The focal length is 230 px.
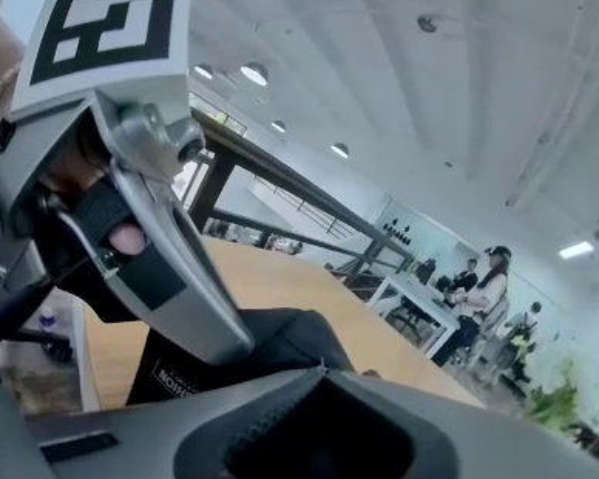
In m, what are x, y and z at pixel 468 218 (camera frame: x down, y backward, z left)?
(-0.582, -4.857, -4.091)

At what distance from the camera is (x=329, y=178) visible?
6398 mm

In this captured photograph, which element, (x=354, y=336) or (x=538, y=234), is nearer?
(x=354, y=336)

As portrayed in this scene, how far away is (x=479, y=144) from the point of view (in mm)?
3569

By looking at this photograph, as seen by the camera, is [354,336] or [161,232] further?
[354,336]

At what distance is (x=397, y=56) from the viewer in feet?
10.110

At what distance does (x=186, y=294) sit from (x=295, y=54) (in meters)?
5.807

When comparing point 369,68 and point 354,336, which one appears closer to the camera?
point 354,336

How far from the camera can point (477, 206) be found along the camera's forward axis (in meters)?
4.742

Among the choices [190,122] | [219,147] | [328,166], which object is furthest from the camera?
[328,166]

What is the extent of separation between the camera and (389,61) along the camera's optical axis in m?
3.264

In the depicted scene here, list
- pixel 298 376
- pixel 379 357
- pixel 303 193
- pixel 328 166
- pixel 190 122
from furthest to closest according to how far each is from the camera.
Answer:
pixel 328 166 > pixel 303 193 > pixel 379 357 > pixel 190 122 > pixel 298 376

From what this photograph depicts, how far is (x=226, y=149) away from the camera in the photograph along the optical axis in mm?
617

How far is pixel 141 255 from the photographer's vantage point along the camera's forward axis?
78mm

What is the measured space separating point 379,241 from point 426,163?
482.1cm

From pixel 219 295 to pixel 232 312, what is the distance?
0.011 m

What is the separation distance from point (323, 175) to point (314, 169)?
1.074 ft

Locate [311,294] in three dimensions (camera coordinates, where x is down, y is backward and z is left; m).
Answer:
(0.149, -0.622, -0.030)

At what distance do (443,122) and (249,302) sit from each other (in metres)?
5.029

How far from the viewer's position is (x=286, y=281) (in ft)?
2.008

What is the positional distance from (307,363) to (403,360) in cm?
55.7

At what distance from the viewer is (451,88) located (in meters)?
2.936

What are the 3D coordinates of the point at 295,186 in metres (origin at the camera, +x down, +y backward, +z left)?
(-0.197, -0.857, 0.015)
